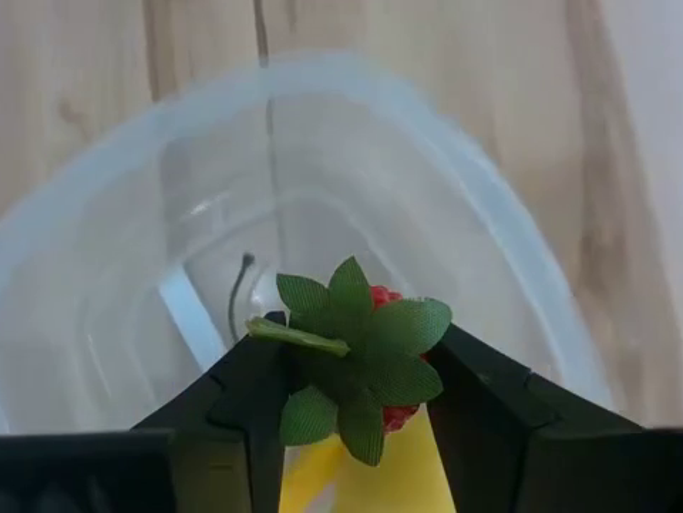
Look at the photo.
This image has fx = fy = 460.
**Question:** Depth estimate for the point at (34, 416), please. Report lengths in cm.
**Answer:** 17.4

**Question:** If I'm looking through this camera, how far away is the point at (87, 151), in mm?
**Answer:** 178

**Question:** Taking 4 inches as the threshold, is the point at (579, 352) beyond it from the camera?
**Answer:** yes

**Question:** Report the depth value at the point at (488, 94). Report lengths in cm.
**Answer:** 18.4

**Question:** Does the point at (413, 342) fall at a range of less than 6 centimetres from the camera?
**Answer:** no

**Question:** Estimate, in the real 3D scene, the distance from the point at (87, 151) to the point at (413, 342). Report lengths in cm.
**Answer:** 15.6

